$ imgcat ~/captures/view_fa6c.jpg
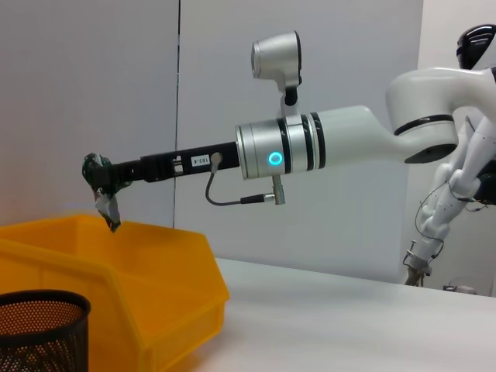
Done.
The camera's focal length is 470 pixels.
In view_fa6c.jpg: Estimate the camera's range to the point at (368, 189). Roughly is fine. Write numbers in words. seventy-eight centimetres
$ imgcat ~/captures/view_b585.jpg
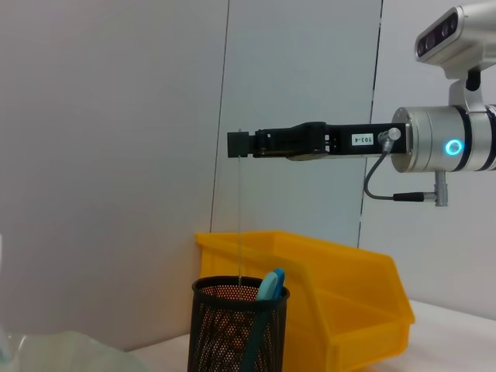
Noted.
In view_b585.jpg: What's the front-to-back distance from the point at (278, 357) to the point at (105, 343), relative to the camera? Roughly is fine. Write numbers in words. eleven centimetres
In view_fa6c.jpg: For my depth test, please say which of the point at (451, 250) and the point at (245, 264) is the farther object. the point at (451, 250)
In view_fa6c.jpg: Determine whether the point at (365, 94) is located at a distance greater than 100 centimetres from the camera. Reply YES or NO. NO
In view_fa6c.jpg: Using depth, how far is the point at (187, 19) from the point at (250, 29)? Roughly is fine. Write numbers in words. eleven centimetres
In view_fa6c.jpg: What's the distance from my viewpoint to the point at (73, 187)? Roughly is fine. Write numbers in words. sixty-one centimetres
